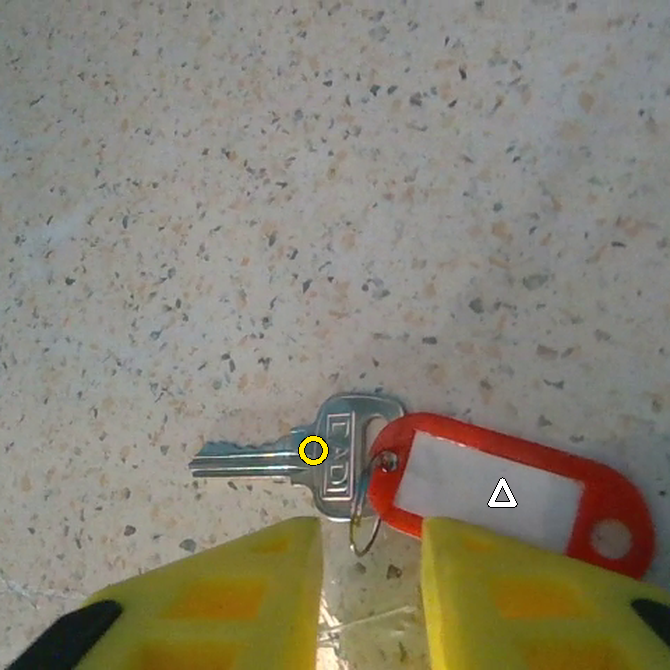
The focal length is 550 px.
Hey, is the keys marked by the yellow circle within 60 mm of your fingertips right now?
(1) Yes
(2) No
(1) Yes
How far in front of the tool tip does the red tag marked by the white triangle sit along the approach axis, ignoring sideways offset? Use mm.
6 mm
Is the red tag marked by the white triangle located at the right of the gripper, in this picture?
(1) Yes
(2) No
(1) Yes
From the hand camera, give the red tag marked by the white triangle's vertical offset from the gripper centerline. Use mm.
6 mm up
